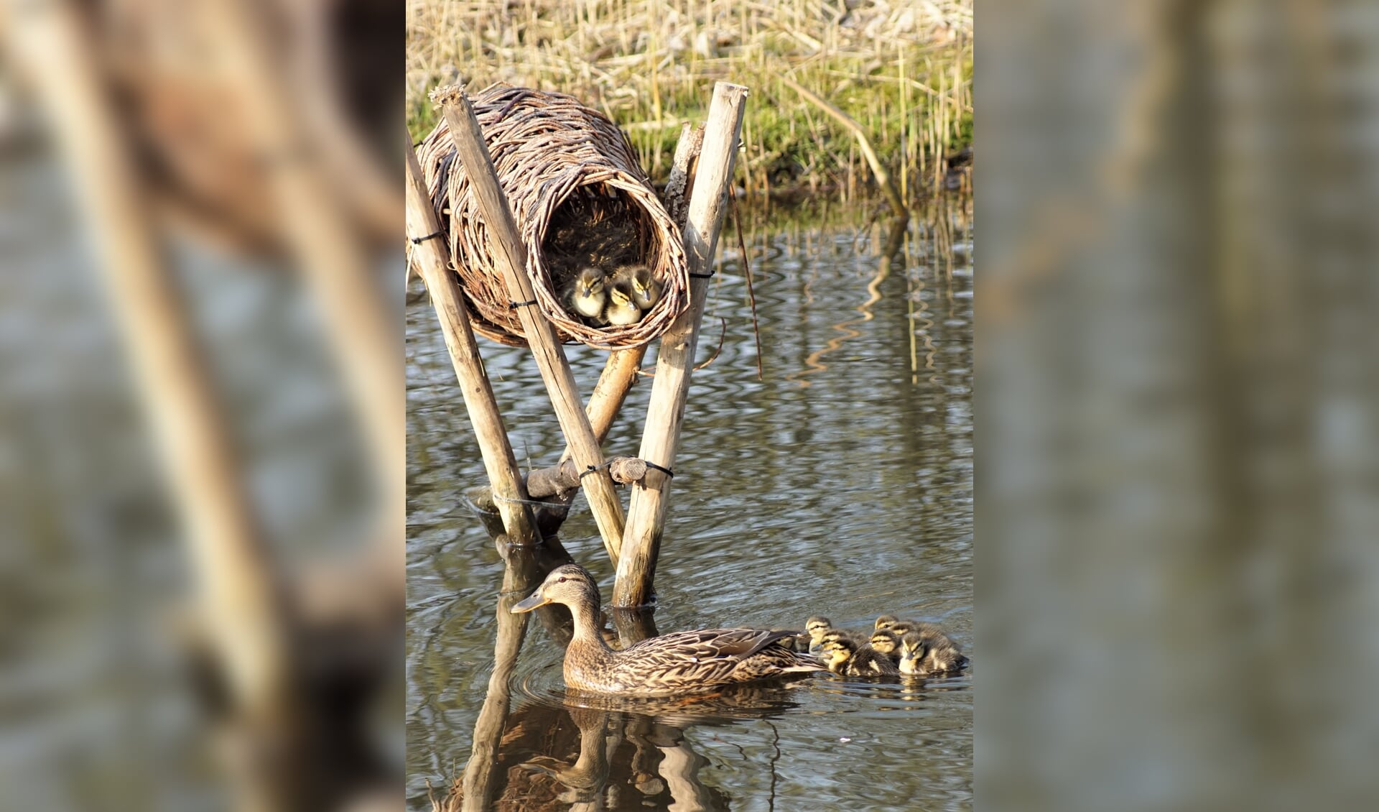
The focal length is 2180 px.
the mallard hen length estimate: 0.47 metres
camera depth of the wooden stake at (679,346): 3.43 metres
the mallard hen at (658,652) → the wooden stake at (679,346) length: 0.50 metres
